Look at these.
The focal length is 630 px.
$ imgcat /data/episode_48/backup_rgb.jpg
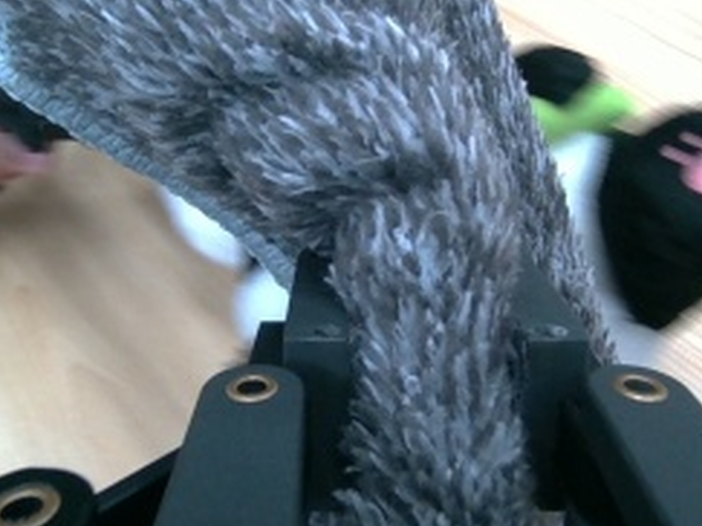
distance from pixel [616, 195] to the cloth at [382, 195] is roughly 0.106 meters
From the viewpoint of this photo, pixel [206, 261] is 0.305 meters away.
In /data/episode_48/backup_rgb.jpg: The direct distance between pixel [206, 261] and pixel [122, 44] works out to 0.221 meters.
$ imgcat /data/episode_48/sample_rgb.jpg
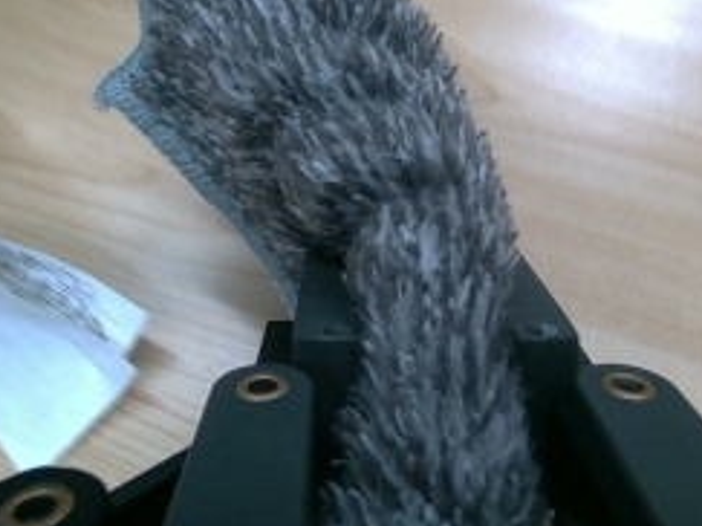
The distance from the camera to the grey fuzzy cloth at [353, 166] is 0.085 meters.
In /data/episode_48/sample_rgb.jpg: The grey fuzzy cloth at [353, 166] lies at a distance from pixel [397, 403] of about 0.032 meters.
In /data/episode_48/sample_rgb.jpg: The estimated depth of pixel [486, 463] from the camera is 0.068 meters.
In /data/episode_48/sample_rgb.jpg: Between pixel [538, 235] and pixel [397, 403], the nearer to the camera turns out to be pixel [397, 403].
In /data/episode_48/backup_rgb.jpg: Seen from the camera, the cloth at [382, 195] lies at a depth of 0.086 meters.
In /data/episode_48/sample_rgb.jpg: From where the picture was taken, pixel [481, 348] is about 0.075 meters away.
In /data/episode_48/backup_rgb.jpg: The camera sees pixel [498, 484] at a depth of 0.074 meters.
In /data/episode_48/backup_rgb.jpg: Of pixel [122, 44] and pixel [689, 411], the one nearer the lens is pixel [689, 411].
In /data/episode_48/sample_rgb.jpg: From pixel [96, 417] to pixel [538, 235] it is 0.116 meters.
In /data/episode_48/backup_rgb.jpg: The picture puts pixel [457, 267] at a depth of 0.081 meters.
